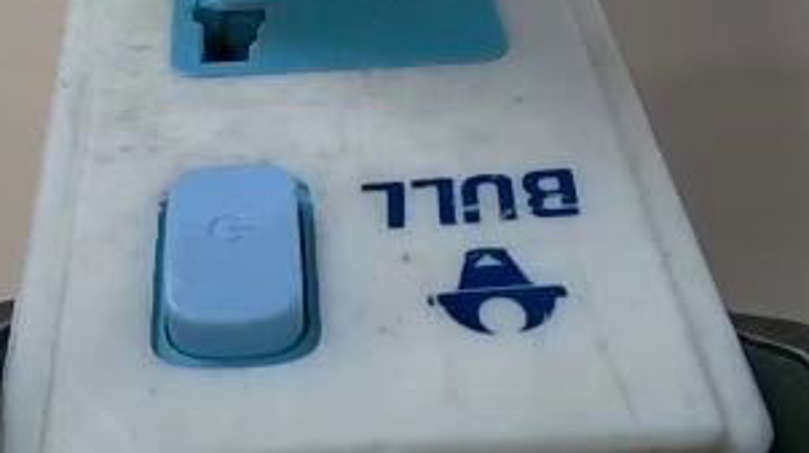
Query: What is the Euclidean distance between the power strip at pixel 373,357 and the blue switch at pixel 229,298?
Result: 11 mm.
Query: need width of the blue switch at pixel 229,298
A. 11 mm
B. 22 mm
C. 47 mm
Result: A
